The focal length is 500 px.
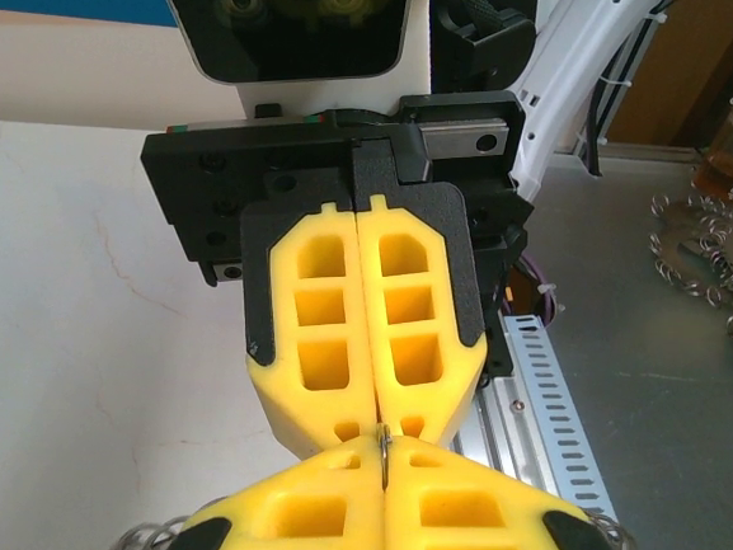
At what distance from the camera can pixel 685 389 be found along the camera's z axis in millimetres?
456

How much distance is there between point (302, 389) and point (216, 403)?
0.331 m

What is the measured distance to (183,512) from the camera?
34.4 cm

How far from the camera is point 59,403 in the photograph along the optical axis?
39.1 centimetres

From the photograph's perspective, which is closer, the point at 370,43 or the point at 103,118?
the point at 370,43

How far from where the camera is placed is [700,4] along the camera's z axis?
2.660 feet

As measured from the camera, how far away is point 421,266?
11.5cm

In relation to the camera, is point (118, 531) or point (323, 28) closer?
point (323, 28)

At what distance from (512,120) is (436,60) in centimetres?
9.0

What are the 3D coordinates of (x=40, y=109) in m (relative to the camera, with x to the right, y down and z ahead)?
(-0.437, -0.221, 0.674)

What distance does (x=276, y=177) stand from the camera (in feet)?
0.416

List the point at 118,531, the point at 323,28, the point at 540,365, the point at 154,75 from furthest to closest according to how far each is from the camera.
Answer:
the point at 154,75, the point at 540,365, the point at 118,531, the point at 323,28

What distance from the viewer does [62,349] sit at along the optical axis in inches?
16.72

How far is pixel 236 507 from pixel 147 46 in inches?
27.09

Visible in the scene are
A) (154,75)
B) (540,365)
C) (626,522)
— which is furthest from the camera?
(154,75)

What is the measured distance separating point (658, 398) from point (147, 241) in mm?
522

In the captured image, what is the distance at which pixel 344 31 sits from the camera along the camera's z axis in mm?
101

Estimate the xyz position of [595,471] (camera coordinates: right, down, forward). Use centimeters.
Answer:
(18.2, 15.7, 39.1)

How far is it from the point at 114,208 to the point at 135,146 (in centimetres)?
12.5

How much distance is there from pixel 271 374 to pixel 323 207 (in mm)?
41

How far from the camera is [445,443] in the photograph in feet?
0.345

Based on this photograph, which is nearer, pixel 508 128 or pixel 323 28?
pixel 323 28

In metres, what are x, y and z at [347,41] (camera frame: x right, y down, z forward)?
(-0.004, -0.049, 0.104)
